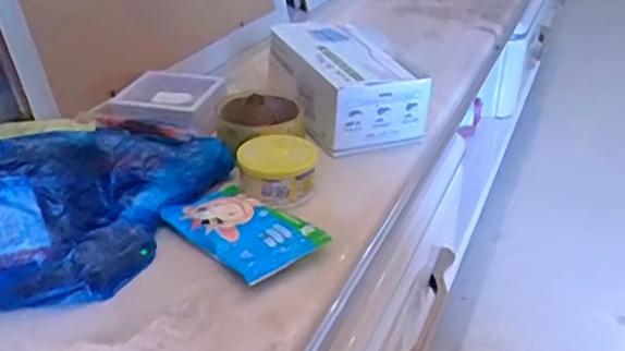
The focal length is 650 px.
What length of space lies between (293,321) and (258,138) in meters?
0.18

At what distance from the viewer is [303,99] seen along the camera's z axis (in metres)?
0.65

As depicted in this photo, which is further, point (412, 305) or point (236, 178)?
point (412, 305)

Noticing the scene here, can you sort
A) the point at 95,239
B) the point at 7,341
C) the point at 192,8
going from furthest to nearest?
the point at 192,8 → the point at 95,239 → the point at 7,341

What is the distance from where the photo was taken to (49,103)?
579 mm

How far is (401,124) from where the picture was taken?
613 mm

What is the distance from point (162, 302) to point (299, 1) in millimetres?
685

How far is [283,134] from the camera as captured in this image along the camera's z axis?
1.887 ft

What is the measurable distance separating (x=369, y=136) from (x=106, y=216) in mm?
252

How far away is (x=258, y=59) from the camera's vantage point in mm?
745

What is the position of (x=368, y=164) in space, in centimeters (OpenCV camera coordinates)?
(5.4, -1.1, 62.3)

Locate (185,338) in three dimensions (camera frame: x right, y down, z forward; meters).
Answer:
(-0.079, 0.102, 0.406)

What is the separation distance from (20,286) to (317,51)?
355mm

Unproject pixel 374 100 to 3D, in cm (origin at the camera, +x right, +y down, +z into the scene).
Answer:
(5.6, -6.8, 59.5)

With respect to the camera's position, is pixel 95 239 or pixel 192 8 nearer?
pixel 95 239

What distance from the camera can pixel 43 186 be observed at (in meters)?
0.45

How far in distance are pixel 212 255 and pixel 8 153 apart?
156 millimetres

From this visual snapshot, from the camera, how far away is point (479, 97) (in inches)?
57.35

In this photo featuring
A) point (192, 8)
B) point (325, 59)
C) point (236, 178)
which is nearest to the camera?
point (236, 178)

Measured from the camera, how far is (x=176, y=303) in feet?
1.42

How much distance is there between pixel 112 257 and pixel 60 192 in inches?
2.56

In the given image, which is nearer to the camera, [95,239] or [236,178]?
[95,239]

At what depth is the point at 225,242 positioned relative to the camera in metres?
0.47
